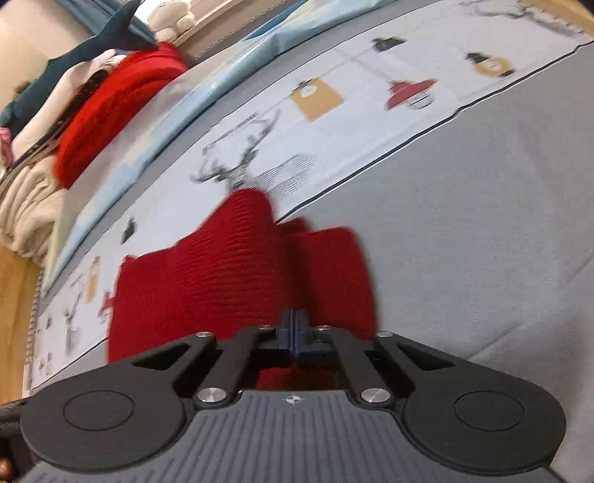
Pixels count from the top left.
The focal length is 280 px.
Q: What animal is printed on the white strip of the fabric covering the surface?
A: A deer with antlers
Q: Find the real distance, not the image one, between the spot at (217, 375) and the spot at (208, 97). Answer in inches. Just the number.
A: 25.6
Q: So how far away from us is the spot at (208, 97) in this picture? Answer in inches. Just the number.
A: 21.9
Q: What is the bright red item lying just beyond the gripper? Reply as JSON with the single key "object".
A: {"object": "folded red cloth"}
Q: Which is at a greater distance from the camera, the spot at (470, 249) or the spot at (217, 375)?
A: spot at (470, 249)
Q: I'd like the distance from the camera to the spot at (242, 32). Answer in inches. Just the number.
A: 33.1
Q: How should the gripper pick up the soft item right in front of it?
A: Pinch a raised fold of the fabric gently and lift it slowly so it doesn't slip.
